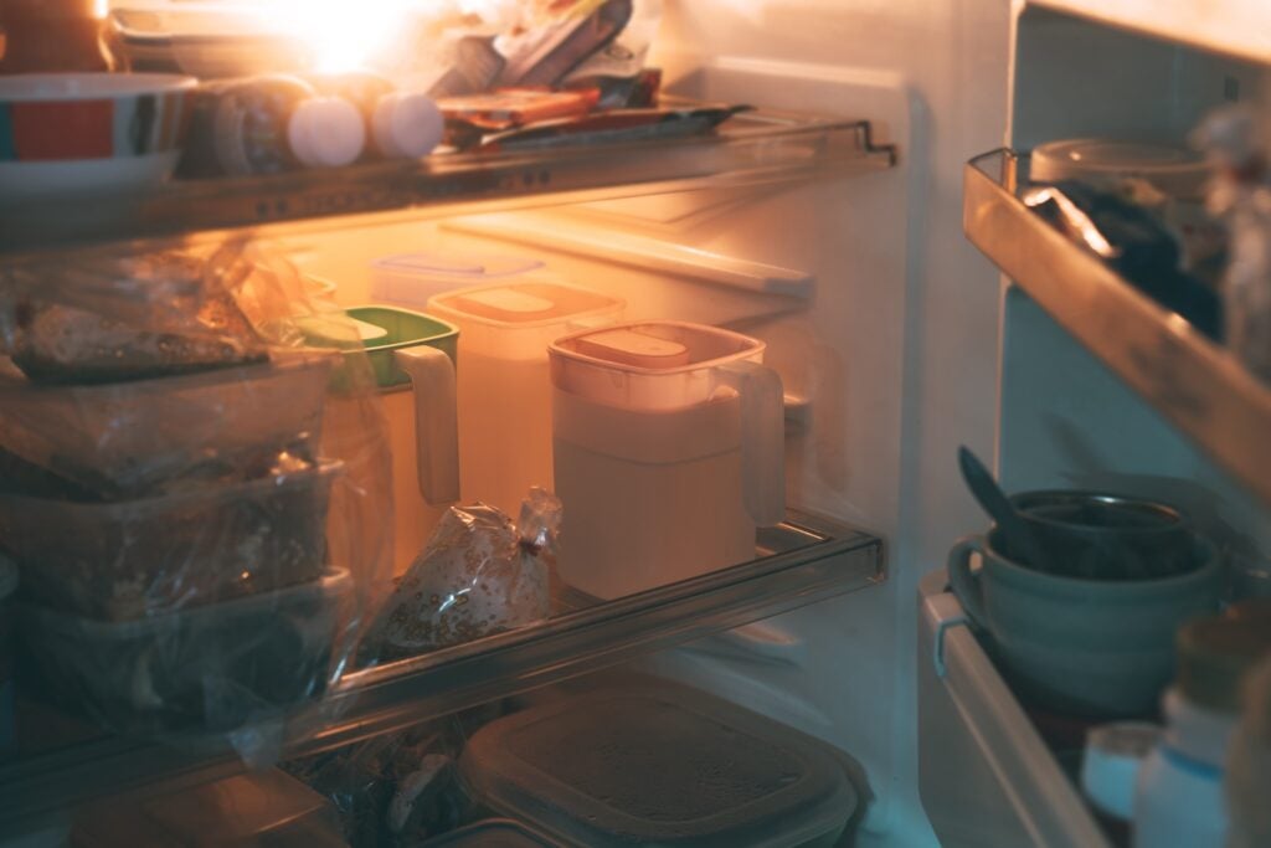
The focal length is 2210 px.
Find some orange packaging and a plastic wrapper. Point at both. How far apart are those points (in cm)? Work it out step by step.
Orange packaging: at (518, 107), depth ≈ 141.4 cm
Plastic wrapper: at (472, 579), depth ≈ 143.1 cm
Difference in the image plane ≈ 30.4 cm
Depth difference = 143.1 - 141.4 = 1.7 cm
Straight-line distance = sqrt(difference in the image plane^2 + depth difference^2) = sqrt(30.4^2 + 1.7^2) = 30.4 cm
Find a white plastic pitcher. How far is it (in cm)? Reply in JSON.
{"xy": [663, 455], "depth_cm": 149.5}
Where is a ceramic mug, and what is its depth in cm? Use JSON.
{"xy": [1082, 626], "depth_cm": 109.9}
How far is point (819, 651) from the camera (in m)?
1.631
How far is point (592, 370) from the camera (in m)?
1.499
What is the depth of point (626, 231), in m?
1.745
